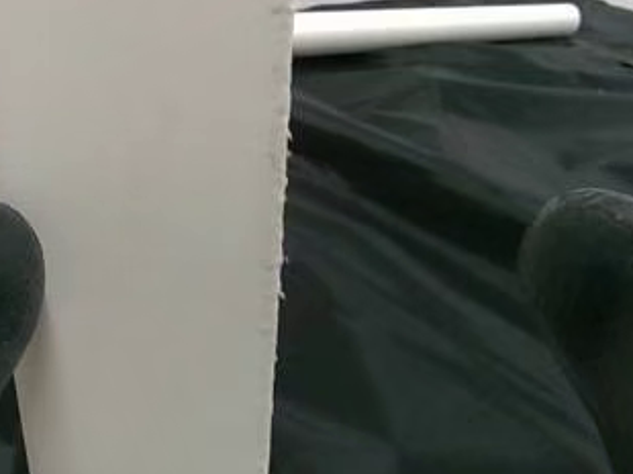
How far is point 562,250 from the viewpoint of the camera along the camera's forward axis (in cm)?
9.9

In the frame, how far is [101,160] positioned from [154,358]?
1.10 inches

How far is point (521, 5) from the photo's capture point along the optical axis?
754 mm

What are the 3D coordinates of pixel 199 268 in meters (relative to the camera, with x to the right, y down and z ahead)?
(-0.014, 0.004, 0.100)

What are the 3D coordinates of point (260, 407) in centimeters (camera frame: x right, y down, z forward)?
(-0.8, 2.3, 11.3)

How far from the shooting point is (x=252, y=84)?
3.58 inches

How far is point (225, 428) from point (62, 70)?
0.176ft

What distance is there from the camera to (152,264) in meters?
0.099

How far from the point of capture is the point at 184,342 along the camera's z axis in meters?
0.105

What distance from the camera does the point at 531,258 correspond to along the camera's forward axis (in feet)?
0.346

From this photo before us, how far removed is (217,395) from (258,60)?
46 millimetres

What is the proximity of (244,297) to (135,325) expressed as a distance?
0.56 inches

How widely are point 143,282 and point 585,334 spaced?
50mm

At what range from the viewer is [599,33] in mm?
813

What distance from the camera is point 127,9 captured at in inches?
3.37

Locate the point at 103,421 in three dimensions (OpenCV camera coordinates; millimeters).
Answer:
(-29, 25, 110)

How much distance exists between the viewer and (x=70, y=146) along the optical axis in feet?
0.302

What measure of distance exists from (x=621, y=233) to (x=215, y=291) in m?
0.046
